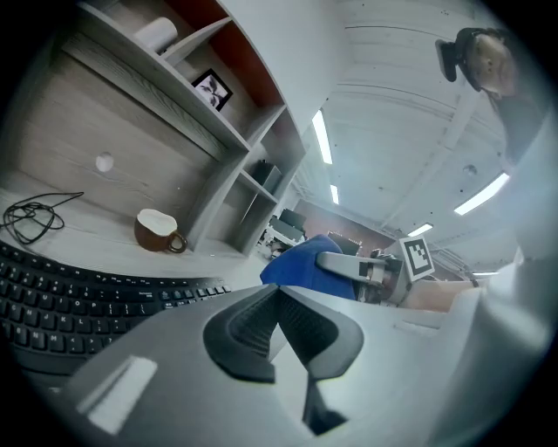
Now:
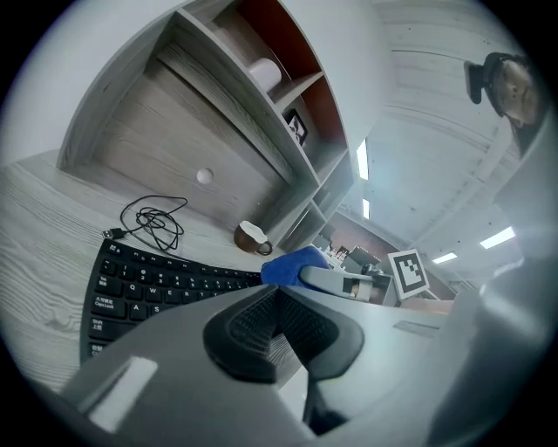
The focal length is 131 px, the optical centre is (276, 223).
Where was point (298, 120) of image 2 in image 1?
[217, 80]
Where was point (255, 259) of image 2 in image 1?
[162, 260]
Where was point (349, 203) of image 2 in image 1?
[317, 192]
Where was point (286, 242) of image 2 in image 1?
[236, 235]
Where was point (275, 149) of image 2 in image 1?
[186, 115]
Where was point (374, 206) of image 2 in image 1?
[342, 191]
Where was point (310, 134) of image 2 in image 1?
[238, 96]
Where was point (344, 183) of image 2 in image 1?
[295, 156]
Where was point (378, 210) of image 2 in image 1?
[347, 194]
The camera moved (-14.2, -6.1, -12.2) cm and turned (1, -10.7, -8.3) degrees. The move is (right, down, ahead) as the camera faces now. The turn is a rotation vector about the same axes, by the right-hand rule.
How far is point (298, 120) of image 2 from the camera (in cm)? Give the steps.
Same point in image 1: (217, 80)
Lens distortion: too large to triangulate
Depth by eye ≈ 40.3 cm
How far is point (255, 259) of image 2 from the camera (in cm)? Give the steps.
Same point in image 1: (162, 260)
Lens distortion: too large to triangulate
Depth by eye ≈ 38.0 cm
